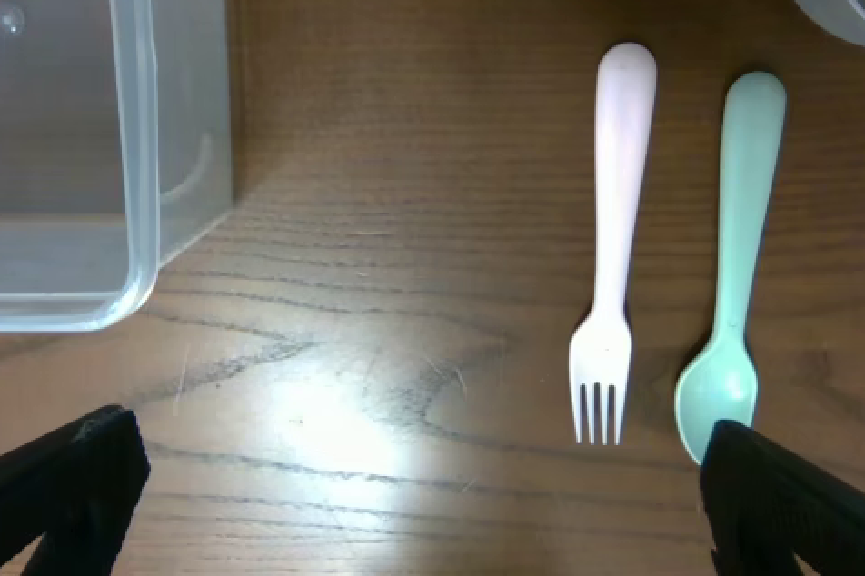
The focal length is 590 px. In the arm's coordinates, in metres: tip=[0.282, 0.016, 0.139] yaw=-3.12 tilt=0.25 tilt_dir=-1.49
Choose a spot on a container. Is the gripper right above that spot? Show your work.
Container: pixel (33, 75)
Where the gripper would land: (422, 265)
Gap right in the image: about -0.156 m
Gap up in the image: about 0.077 m
Image right, in the arm's axes = (cos(yaw), sin(yaw)) = (cos(-3.12), sin(-3.12)) = (-1.000, -0.022)
Image up, in the arm's axes = (-sin(yaw), cos(yaw)) = (0.022, -1.000)
Move = gap right * image right + gap up * image up = -0.156 * (-1.000, -0.022) + 0.077 * (0.022, -1.000) = (0.158, -0.074) m
New position = tip + move = (0.282, 0.016) + (0.158, -0.074) = (0.440, -0.058) m
Distance to move = sqrt(0.158^2 + (-0.074)^2) = 0.174 m
Lined up (within 0.02 m)? 0.174 >= 0.02, so no
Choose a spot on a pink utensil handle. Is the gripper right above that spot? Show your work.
Pink utensil handle: pixel (627, 69)
Where the gripper would land: (422, 265)
Gap right in the image: about 0.077 m
Gap up in the image: about 0.077 m
Image right, in the arm's axes = (cos(yaw), sin(yaw)) = (cos(-3.12), sin(-3.12)) = (-1.000, -0.022)
Image up, in the arm's axes = (-sin(yaw), cos(yaw)) = (0.022, -1.000)
Move = gap right * image right + gap up * image up = 0.077 * (-1.000, -0.022) + 0.077 * (0.022, -1.000) = (-0.075, -0.079) m
New position = tip + move = (0.282, 0.016) + (-0.075, -0.079) = (0.207, -0.063) m
Distance to move = sqrt((-0.075)^2 + (-0.079)^2) = 0.109 m
Lined up (within 0.02 m)? 0.109 >= 0.02, so no
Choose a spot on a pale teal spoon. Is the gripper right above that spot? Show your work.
Pale teal spoon: pixel (716, 393)
Where the gripper would land: (422, 265)
Gap right in the image: about 0.123 m
Gap up in the image: about -0.053 m
Image right, in the arm's axes = (cos(yaw), sin(yaw)) = (cos(-3.12), sin(-3.12)) = (-1.000, -0.022)
Image up, in the arm's axes = (-sin(yaw), cos(yaw)) = (0.022, -1.000)
Move = gap right * image right + gap up * image up = 0.123 * (-1.000, -0.022) + (-0.053) * (0.022, -1.000) = (-0.124, 0.050) m
New position = tip + move = (0.282, 0.016) + (-0.124, 0.050) = (0.158, 0.066) m
Distance to move = sqrt((-0.124)^2 + 0.050^2) = 0.134 m
Lined up (within 0.02 m)? 0.134 >= 0.02, so no
